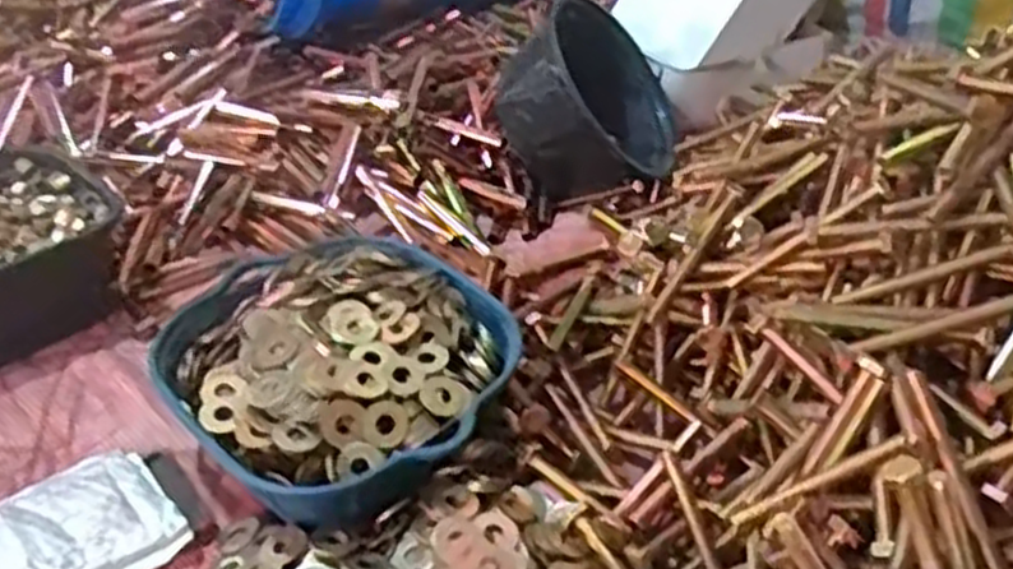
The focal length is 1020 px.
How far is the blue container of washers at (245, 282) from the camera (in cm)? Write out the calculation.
Edges: (247, 492), (466, 275)
Actual span ≈ 18.2 cm
Apparent span = √((466 − 247)² + (492 − 275)²) = 308 px
Distance = focal length × actual span / apparent span = 1020 × 18.2 / 308 = 60.3 cm
